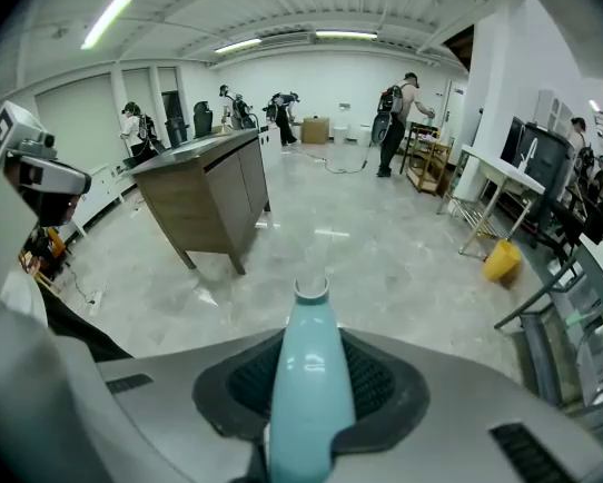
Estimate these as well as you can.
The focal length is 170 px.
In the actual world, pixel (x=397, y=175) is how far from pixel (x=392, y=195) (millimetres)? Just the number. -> 874
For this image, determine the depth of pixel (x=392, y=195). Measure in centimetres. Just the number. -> 181.9
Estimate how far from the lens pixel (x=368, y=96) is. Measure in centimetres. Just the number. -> 337.9
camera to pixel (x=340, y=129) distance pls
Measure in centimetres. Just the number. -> 380.2
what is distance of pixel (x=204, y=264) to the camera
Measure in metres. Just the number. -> 1.148
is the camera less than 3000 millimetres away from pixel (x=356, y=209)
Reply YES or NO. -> YES.
